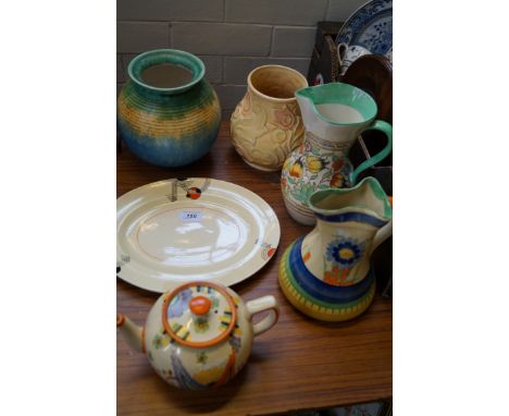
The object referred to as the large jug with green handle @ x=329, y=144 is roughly 0.25 metres long.
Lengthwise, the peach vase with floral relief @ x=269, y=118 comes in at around 0.20 metres.
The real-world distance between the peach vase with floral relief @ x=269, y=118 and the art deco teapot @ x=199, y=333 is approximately 0.48 metres.
